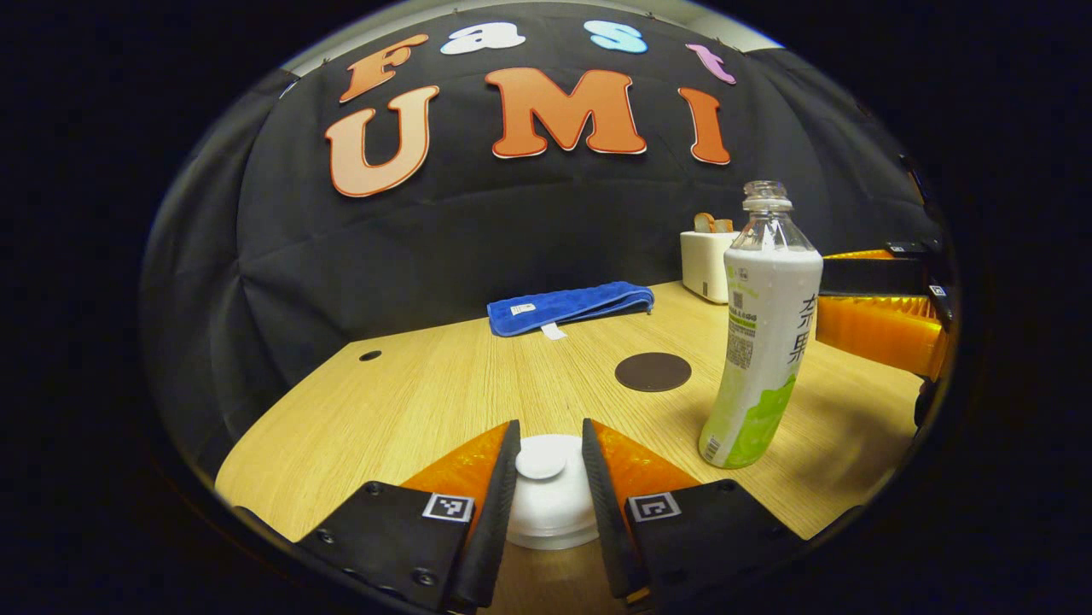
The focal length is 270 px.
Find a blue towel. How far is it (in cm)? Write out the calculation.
Location: (525, 313)
Edge pixels: (490, 320), (651, 292)
Span in pixels = √((651 − 490)² + (320 − 292)²) = 163 px
Actual span ≈ 36.0 cm
Distance = focal length × actual span / span in pixels = 270 × 36.0 / 163 = 59.6 cm
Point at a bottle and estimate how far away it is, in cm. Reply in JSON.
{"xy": [771, 257], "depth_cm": 9.6}
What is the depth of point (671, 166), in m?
0.52
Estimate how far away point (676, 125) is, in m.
0.47
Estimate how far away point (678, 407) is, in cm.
25.0
